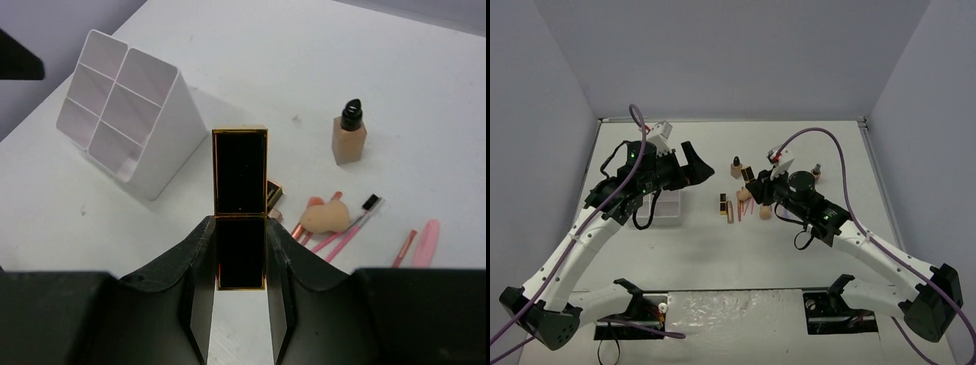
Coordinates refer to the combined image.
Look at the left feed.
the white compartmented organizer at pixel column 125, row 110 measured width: 21.5 centimetres
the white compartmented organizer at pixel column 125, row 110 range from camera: 42.9 centimetres
